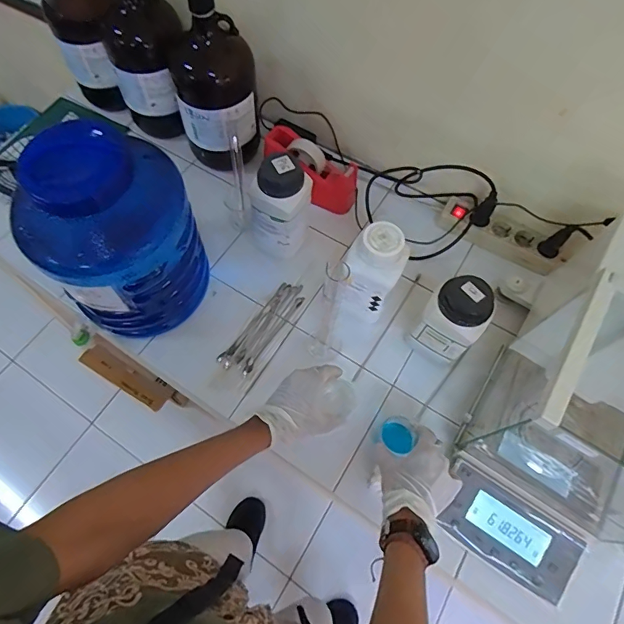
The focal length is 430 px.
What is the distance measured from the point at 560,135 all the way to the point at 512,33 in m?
0.191

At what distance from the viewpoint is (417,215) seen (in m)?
0.926

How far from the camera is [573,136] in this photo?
30.44 inches

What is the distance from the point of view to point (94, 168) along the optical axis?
50.9cm

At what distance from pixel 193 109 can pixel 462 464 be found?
75.6 cm

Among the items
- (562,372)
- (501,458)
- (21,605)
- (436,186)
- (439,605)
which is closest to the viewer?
(21,605)

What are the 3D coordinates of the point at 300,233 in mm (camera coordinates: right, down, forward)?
(-25, -154, 841)

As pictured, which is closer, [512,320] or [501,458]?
[501,458]

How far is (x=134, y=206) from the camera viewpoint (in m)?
0.555

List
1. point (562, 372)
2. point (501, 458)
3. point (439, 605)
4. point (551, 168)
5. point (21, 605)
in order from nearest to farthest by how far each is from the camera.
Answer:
point (21, 605), point (562, 372), point (501, 458), point (551, 168), point (439, 605)

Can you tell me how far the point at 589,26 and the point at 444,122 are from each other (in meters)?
0.244

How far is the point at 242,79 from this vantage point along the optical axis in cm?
76.4

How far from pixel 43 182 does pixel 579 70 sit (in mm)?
837

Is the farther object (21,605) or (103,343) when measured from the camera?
(103,343)

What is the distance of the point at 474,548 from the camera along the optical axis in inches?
24.80

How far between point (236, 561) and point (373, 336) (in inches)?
16.41

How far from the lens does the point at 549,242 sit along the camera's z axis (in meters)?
0.820

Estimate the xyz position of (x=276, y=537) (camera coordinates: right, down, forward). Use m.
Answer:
(-0.113, 0.687, 1.341)

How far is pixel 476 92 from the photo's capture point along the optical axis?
2.588ft

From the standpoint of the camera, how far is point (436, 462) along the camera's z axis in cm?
57.3

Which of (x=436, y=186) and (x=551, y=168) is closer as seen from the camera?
(x=551, y=168)

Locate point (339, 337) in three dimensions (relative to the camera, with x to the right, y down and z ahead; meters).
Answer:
(0.046, 0.045, 0.781)

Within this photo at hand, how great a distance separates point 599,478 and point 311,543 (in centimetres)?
90.4
